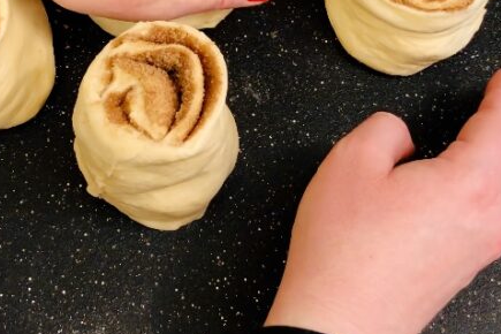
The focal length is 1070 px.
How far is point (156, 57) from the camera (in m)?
0.542
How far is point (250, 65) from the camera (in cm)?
60.9
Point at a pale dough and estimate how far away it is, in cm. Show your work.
Pixel: (157, 126)
Opposite edges: (157, 227), (159, 22)
Span in the image = √((159 − 157)² + (227 − 22)²) = 205 px
Actual span ≈ 10.3 cm
Depth = focal length × actual span / span in the image = 1070 × 10.3 / 205 = 53.8 cm
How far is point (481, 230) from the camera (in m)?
0.522
